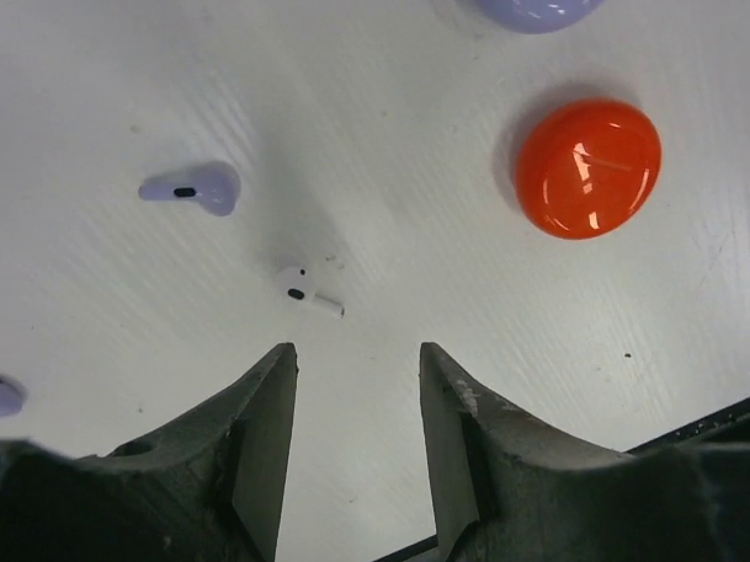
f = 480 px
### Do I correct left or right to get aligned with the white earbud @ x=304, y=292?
left

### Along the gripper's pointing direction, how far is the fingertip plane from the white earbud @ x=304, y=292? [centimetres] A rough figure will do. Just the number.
4

